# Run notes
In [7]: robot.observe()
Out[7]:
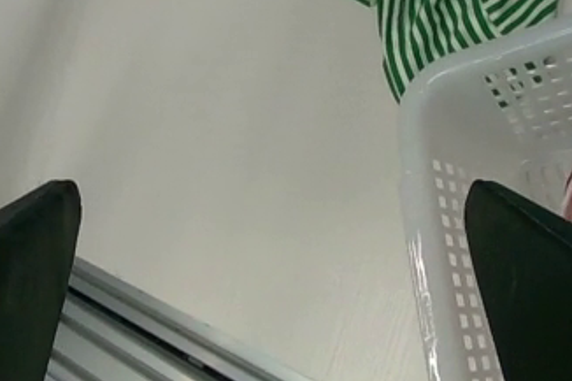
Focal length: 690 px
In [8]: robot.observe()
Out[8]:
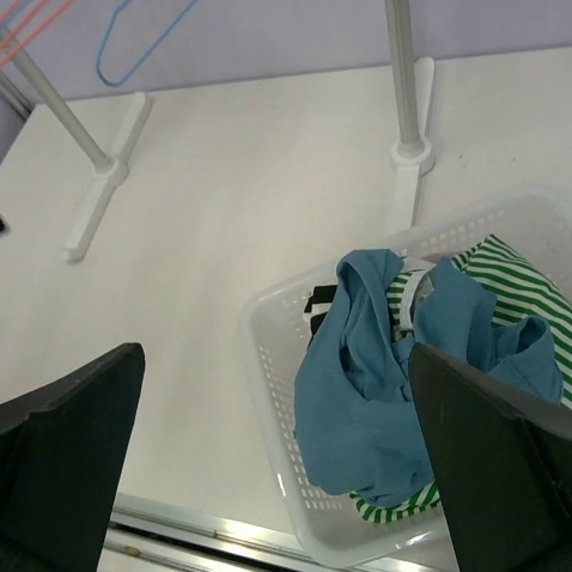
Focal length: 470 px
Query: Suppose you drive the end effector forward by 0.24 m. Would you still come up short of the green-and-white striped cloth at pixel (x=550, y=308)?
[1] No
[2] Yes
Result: [1] No
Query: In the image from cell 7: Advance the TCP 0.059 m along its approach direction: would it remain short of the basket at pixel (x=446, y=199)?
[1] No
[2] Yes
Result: [2] Yes
